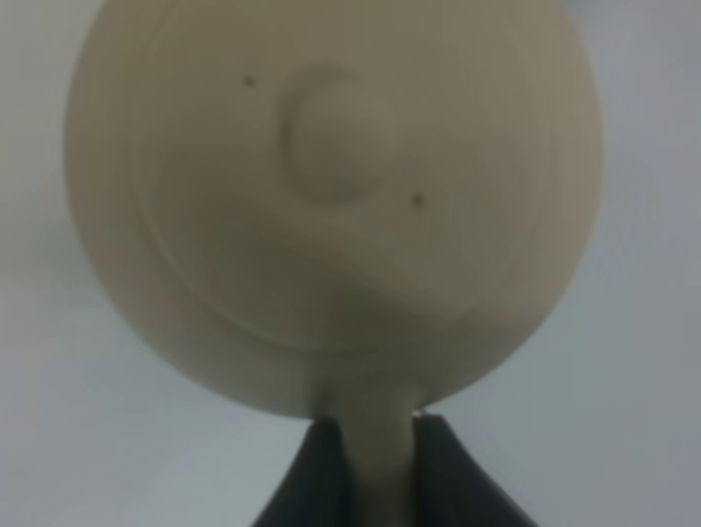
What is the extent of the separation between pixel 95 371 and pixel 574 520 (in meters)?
0.235

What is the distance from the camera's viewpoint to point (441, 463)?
98 millimetres

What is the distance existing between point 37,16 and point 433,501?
151mm

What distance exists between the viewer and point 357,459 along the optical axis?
10.8 centimetres

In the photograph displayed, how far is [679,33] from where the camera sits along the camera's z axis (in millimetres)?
293

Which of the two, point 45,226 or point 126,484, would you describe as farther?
point 126,484

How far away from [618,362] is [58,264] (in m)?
0.232

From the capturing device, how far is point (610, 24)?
290mm

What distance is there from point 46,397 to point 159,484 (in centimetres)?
8.5

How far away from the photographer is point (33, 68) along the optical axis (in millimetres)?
184

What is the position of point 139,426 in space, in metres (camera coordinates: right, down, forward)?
(-0.084, 0.065, 0.288)

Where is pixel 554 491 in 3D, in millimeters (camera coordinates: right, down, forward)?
(96, 107, 343)

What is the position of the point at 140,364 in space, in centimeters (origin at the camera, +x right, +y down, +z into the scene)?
(-7.8, 3.7, 26.9)

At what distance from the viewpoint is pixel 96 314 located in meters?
0.242

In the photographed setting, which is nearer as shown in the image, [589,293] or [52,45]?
[52,45]

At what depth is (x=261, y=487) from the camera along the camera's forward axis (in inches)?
14.59

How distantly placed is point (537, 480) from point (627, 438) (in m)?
0.045

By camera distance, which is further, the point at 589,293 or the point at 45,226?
the point at 589,293

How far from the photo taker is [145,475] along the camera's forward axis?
305mm

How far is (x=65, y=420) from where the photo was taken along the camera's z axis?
261 millimetres

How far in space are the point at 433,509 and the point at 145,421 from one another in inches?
8.57
